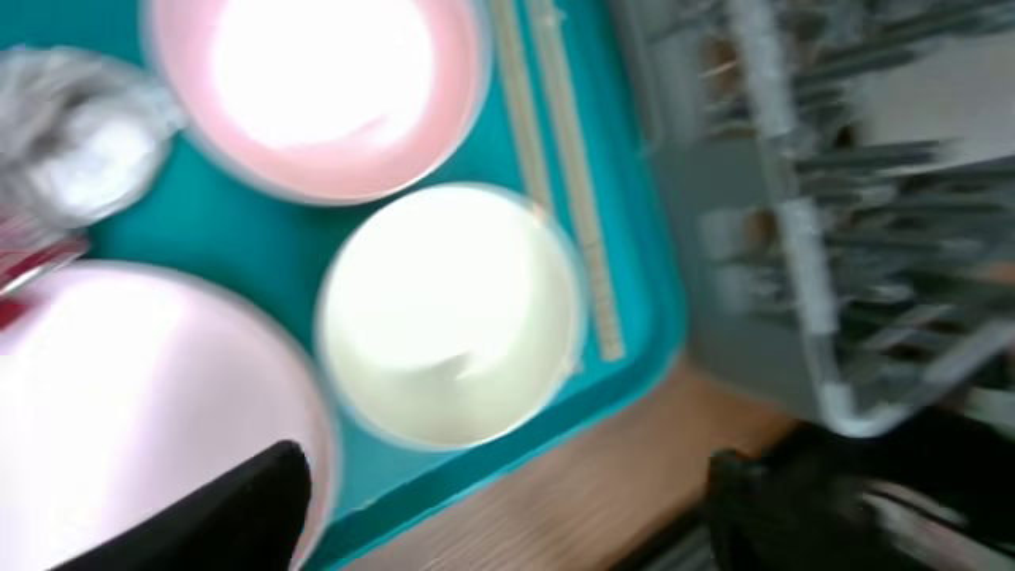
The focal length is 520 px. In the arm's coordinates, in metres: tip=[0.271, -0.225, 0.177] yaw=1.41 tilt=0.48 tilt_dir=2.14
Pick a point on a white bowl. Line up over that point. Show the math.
White bowl: at (452, 308)
Where the gripper would land: (382, 314)
Gap right in the image ≈ 0.036 m
Gap up in the image ≈ 0.000 m
Image right, in the arm's axes = (cos(yaw), sin(yaw)) = (cos(1.41), sin(1.41)) = (0.160, 0.987)
Image up, in the arm's axes = (-sin(yaw), cos(yaw)) = (-0.987, 0.160)
Move = gap right × image right + gap up × image up = 0.036 × (0.160, 0.987) + 0.000 × (-0.987, 0.160) = (0.006, 0.036) m
New position = tip + move = (0.271, -0.225) + (0.006, 0.036) = (0.277, -0.189) m
Length of the move = √(0.006² + 0.036²) = 0.036 m
Lined up before the move (within 0.02 m)? 0.036 ≥ 0.02, so no
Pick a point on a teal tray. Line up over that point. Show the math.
Teal tray: at (210, 229)
Where the gripper would land: (382, 314)
Gap right in the image ≈ -0.073 m
Gap up in the image ≈ 0.039 m
Image right, in the arm's axes = (cos(yaw), sin(yaw)) = (cos(1.41), sin(1.41)) = (0.160, 0.987)
Image up, in the arm's axes = (-sin(yaw), cos(yaw)) = (-0.987, 0.160)
Move = gap right × image right + gap up × image up = -0.073 × (0.160, 0.987) + 0.039 × (-0.987, 0.160) = (-0.050, -0.066) m
New position = tip + move = (0.271, -0.225) + (-0.050, -0.066) = (0.221, -0.291) m
Length of the move = √((-0.050)² + (-0.066)²) = 0.083 m
Lined up before the move (within 0.02 m)? 0.083 ≥ 0.02, so no
